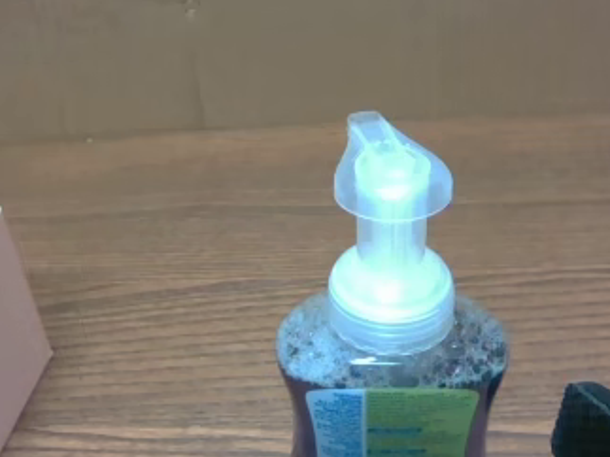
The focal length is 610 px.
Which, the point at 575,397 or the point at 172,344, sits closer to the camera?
the point at 575,397

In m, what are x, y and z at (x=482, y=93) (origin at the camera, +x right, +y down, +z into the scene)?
(0.170, -0.131, 0.600)

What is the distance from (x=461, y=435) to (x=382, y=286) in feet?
0.192

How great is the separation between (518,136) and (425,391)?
1.406 feet

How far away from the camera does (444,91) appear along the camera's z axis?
0.599m

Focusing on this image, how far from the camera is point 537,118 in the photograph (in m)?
0.605

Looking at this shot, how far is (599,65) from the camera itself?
0.584 metres

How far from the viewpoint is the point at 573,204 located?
0.473 m

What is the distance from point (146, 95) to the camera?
601 millimetres

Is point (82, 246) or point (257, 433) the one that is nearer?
point (257, 433)

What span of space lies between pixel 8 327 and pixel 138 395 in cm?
7.8

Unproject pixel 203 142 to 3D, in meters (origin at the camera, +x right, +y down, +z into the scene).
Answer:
(-0.102, -0.086, 0.603)

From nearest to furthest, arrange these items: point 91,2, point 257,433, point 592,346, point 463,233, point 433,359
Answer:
point 433,359 → point 257,433 → point 592,346 → point 463,233 → point 91,2

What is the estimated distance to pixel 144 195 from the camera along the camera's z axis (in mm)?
521

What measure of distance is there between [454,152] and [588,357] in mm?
253

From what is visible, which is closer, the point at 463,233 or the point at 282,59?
the point at 463,233

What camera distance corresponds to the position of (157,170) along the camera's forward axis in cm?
55.7

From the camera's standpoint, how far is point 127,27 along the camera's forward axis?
56.3 cm

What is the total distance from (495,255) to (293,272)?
0.448 ft

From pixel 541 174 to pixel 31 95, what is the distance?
48.8cm

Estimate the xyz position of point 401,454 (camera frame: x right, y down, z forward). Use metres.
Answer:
(0.032, 0.077, 0.216)

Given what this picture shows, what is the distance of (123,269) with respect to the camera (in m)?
0.432

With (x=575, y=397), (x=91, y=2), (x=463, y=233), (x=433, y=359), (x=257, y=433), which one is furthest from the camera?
(x=91, y=2)
